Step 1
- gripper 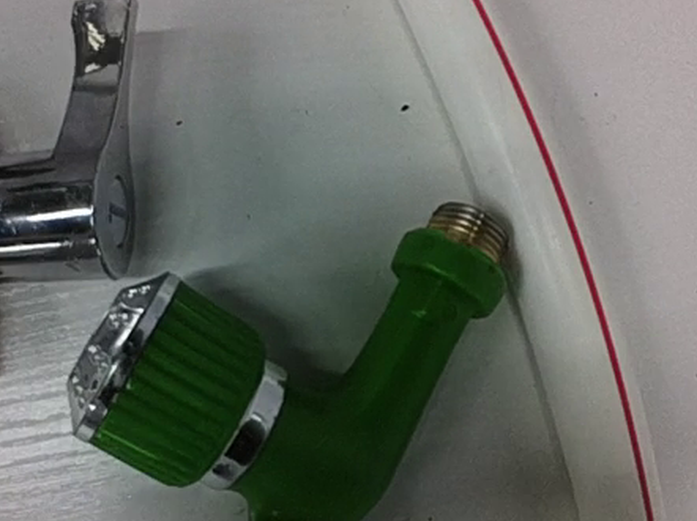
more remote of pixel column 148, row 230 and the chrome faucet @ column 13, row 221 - Pixel column 148, row 230.
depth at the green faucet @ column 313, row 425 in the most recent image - 106 mm.
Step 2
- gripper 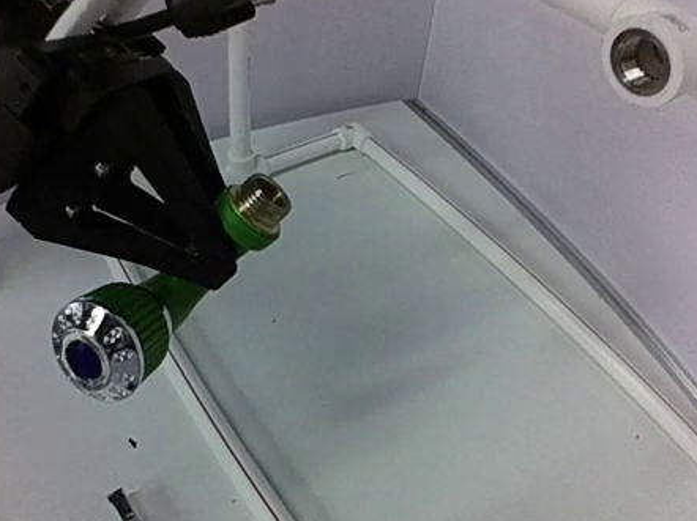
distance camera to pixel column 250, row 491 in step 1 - 102 mm.
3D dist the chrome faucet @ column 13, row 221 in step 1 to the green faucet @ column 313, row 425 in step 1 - 76 mm.
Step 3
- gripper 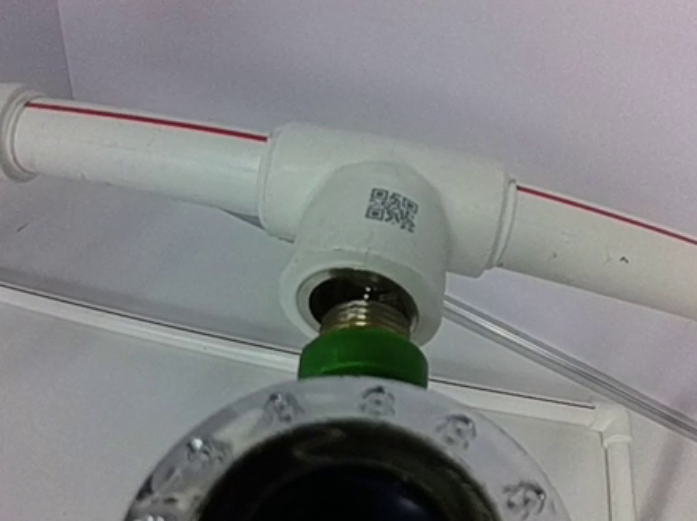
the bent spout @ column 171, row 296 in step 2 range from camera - 215 mm.
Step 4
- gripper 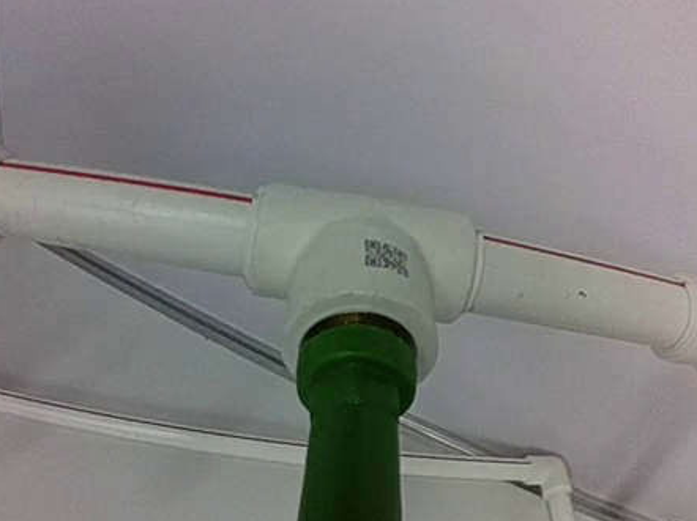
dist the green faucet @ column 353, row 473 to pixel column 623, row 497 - 611 mm.
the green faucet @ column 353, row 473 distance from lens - 92 mm.
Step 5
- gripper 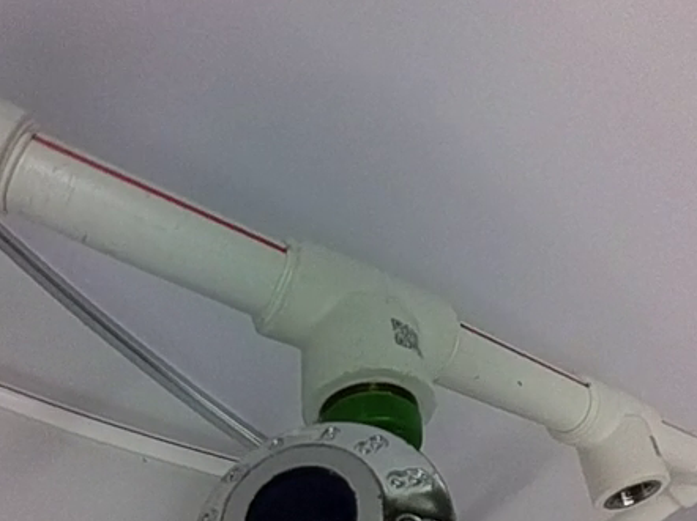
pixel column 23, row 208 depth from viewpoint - 132 mm.
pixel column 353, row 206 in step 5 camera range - 508 mm.
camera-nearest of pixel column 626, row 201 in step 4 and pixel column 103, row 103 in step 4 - Pixel column 626, row 201 in step 4.
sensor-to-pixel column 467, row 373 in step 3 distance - 575 mm.
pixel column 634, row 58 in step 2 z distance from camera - 186 mm.
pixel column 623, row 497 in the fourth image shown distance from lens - 547 mm.
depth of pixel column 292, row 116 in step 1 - 141 mm.
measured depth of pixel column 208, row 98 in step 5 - 511 mm.
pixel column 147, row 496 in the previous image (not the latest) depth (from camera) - 457 mm.
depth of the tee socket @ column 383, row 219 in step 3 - 118 mm.
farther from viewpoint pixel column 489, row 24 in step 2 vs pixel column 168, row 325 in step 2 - Pixel column 489, row 24 in step 2.
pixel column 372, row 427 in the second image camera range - 481 mm.
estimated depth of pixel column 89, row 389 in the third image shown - 507 mm.
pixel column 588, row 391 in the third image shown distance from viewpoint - 578 mm.
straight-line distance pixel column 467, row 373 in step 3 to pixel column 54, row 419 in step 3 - 440 mm.
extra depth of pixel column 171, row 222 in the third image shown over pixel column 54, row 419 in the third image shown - 224 mm.
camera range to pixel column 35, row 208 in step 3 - 697 mm.
